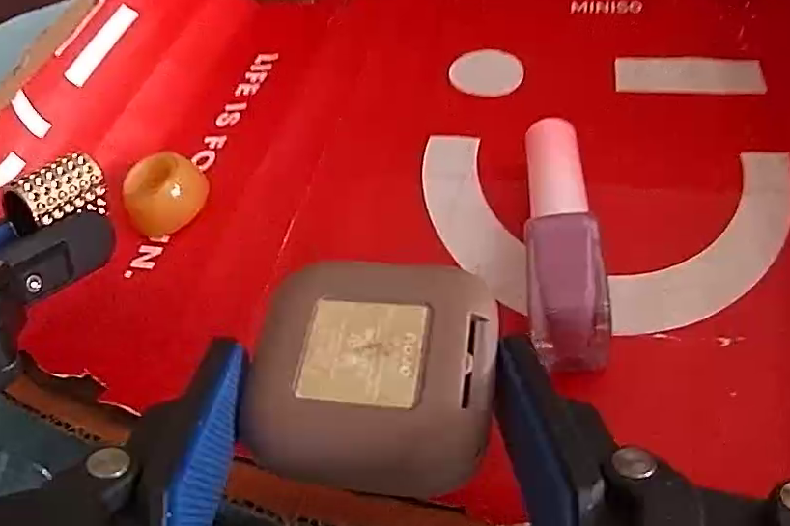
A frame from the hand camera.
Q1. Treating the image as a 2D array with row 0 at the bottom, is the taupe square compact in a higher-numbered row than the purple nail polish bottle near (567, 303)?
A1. No

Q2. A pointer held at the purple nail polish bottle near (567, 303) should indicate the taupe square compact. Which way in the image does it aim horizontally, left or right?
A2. Left

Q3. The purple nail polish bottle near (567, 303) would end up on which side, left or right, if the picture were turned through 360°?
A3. Right

